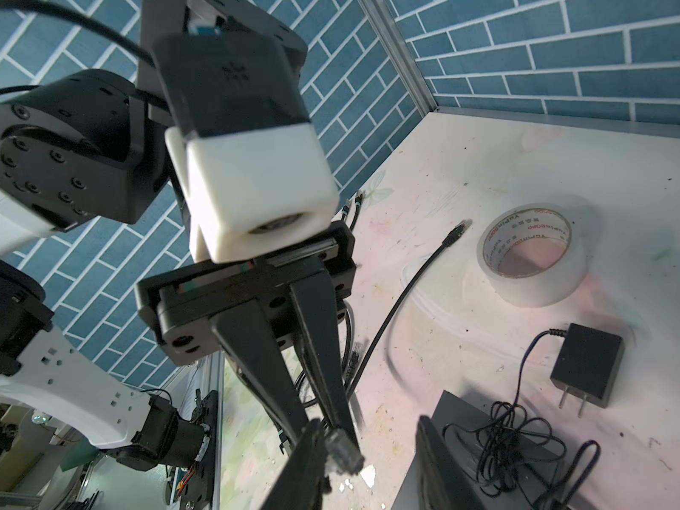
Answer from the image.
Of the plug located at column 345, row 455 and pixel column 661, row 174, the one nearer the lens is the plug located at column 345, row 455.
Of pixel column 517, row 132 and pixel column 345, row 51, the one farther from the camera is pixel column 345, row 51.
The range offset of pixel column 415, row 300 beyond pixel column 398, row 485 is 0.115 metres.
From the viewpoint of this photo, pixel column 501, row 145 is 0.437 metres away.
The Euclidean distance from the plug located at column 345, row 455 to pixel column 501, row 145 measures 0.479 metres.
